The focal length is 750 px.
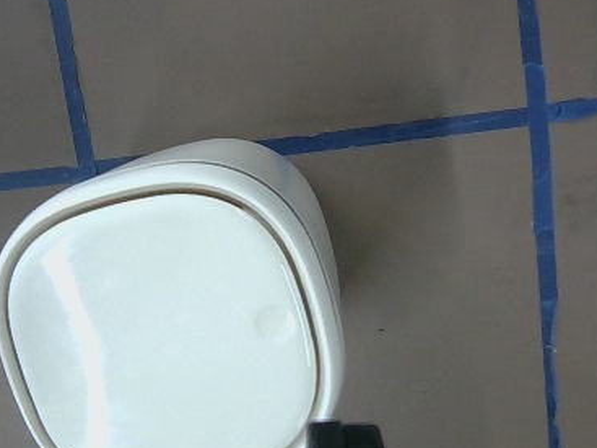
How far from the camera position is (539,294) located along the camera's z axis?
412 millimetres

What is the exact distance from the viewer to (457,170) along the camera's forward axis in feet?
1.30

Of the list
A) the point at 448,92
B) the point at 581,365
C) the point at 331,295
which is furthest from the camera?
the point at 581,365

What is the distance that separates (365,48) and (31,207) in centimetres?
20.1

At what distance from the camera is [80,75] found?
397 millimetres

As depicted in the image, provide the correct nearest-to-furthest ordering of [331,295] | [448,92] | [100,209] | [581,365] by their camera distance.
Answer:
[100,209] < [331,295] < [448,92] < [581,365]

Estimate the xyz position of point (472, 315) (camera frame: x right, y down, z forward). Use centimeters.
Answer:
(9.6, 5.0, 41.7)

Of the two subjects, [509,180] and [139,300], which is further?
[509,180]

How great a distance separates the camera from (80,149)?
40.4 cm

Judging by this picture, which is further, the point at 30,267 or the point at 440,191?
the point at 440,191

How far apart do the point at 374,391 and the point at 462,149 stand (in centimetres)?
14.6

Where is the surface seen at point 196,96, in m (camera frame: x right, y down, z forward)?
(-0.054, -0.067, 0.396)

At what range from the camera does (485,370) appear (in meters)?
0.42

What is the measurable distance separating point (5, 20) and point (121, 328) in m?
0.20

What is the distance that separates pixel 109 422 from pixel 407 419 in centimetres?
19.9

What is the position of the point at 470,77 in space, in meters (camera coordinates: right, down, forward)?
(0.089, -0.076, 0.386)

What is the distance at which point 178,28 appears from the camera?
38.9cm

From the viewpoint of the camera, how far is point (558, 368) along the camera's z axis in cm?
42.2

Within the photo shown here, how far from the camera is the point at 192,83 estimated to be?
0.40 meters

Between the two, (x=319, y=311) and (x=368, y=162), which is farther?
(x=368, y=162)

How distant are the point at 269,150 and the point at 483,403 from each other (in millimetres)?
189

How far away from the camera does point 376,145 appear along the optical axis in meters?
0.40

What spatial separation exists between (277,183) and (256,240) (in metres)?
0.04
